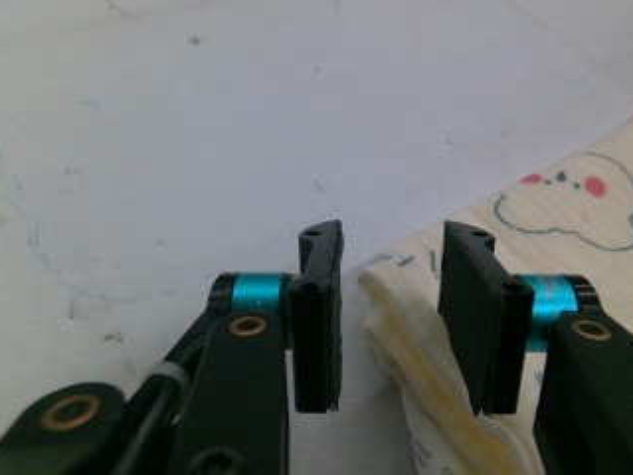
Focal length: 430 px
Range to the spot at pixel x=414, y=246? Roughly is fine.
Estimated at 127 mm.
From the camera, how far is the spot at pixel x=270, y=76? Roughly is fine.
199 mm or so.
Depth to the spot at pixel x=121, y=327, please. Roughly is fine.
Roughly 130 mm from the viewpoint.
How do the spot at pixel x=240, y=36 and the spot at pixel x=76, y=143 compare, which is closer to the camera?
That's the spot at pixel x=76, y=143.
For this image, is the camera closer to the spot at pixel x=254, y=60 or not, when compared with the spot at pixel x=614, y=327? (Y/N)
N.
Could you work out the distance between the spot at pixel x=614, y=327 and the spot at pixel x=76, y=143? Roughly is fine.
The distance is about 177 mm.
